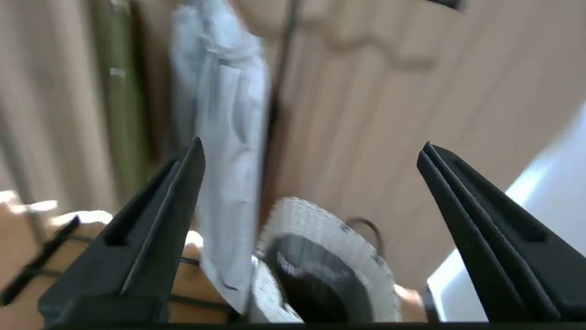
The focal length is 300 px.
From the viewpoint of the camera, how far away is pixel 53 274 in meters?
1.005

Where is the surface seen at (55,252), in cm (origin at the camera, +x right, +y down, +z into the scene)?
(-86.8, 31.8, 106.2)

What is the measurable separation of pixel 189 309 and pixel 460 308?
97.9cm

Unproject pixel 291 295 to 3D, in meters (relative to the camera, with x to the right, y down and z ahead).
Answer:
(-0.004, 0.465, 1.055)

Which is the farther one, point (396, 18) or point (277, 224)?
point (277, 224)

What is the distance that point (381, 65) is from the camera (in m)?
0.817

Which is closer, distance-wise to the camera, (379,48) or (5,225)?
(379,48)

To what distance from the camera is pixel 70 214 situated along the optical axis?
3.885 ft

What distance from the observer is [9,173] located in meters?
1.047

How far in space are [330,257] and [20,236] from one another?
3.723ft

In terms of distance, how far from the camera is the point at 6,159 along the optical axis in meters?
1.014

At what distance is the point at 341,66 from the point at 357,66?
43mm

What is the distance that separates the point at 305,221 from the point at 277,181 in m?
0.167

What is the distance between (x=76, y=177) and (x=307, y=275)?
88.9 centimetres

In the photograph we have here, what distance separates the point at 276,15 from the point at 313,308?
939mm

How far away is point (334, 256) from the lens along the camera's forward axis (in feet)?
3.248

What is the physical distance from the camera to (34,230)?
1100 mm

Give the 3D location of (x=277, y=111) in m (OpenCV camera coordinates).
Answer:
(-0.045, -0.163, 0.894)

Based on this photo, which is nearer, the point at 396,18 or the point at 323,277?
the point at 396,18

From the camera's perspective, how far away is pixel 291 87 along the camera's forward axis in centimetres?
85.7

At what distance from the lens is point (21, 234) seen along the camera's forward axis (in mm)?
1080
